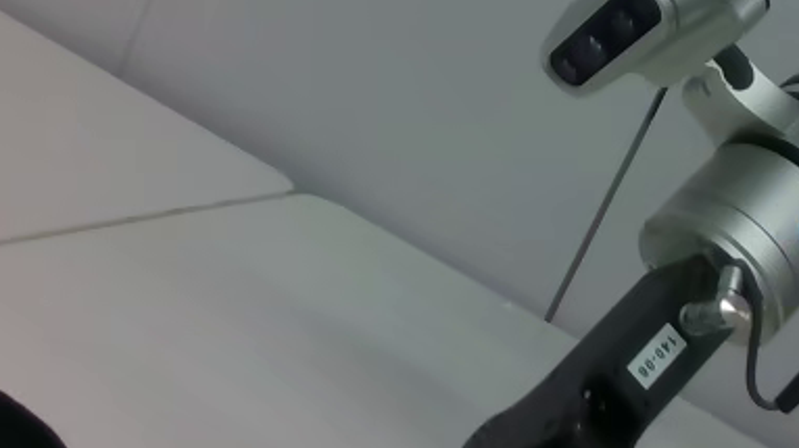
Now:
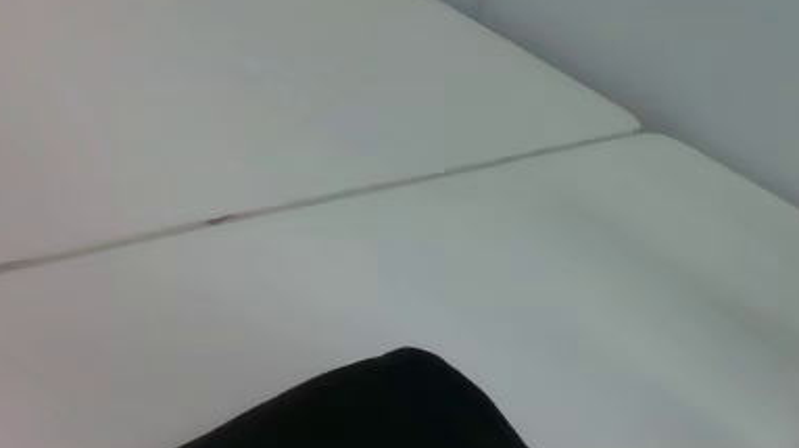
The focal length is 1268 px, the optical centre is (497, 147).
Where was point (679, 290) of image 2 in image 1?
[315, 350]
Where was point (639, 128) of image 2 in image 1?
[292, 189]
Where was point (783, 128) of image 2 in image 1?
[439, 186]
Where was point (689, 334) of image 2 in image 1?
[320, 395]
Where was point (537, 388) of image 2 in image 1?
out of view
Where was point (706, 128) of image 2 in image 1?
[363, 188]
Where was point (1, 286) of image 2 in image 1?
out of view
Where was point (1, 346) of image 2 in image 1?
out of view
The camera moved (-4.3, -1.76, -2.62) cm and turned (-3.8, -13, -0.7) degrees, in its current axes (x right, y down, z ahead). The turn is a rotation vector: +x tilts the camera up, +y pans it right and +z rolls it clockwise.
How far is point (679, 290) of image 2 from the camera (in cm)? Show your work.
In image 1: (315, 350)
Lens distortion: small
Corrected for the turn = (315, 350) rotated by (3.8, 13, 0.7) degrees = (603, 263)
Shift in x = 603 - 679 = -76 px
Pixels from centre = 603 - 497 = 106 px
Depth = (focal length × move right - pixels from centre × move ahead) / shift = (1268 × (-4.3) - 106 × (-2.62)) / (-76) = (-5452.4 - (-277.72)) / (-76) = -5174.68 / (-76) = 68.1 cm
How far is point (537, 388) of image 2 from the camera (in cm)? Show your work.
In image 1: out of view, so can't triangulate
Depth by eye ≈ 53.2 cm
